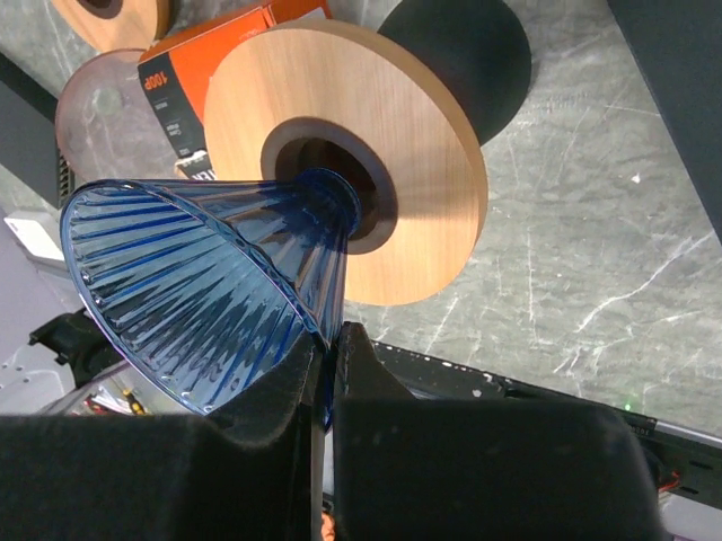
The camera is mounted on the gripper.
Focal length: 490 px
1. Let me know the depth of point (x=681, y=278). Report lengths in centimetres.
~30.3cm
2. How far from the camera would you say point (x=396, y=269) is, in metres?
~0.201m
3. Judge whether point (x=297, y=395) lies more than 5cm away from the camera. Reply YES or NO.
YES
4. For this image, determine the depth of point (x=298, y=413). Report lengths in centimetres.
~7.8cm
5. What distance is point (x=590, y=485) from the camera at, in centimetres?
~3.0cm
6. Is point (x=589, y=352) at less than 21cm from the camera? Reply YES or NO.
NO
